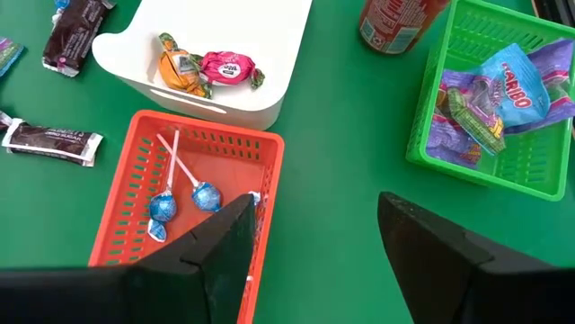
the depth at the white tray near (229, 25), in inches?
11.3 inches.
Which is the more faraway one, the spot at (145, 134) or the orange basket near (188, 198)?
The orange basket near (188, 198).
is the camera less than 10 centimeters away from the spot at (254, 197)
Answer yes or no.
No.
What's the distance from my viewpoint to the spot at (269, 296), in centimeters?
24.7 centimeters.
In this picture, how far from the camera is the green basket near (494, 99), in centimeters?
24.5 centimeters.
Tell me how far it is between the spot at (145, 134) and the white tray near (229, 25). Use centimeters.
14.1 centimeters.
